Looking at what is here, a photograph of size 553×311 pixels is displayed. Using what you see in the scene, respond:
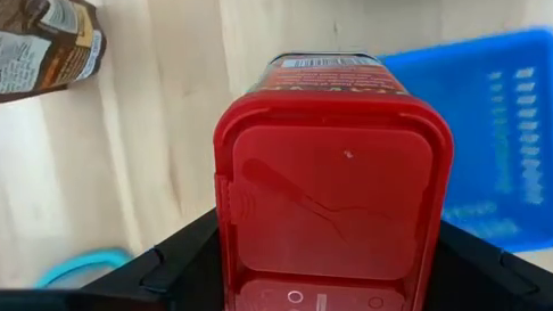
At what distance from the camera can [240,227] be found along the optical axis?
0.257 feet

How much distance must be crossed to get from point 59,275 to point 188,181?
0.13m

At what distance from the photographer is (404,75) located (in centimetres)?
23.1

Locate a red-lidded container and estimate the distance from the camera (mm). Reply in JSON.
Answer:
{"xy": [332, 236], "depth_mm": 76}

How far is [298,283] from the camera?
0.08 meters

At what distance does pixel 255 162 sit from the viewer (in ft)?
0.24

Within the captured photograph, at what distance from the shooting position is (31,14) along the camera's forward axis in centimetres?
18.8

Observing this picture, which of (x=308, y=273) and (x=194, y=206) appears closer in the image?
(x=308, y=273)

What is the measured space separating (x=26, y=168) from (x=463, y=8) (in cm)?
32.7

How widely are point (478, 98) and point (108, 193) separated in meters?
0.27

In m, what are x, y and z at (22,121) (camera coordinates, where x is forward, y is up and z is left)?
(0.273, 0.025, 0.189)

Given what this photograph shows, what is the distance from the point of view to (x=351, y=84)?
0.266ft

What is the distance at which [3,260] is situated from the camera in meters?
0.30

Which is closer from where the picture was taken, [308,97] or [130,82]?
[308,97]

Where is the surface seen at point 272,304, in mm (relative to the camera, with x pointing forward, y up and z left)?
(85, -34, 1)

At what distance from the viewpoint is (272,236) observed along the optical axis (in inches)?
3.07

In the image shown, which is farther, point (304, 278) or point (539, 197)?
point (539, 197)

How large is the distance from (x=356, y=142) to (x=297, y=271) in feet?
0.10

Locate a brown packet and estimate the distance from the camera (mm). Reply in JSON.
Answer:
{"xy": [9, 35], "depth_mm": 181}
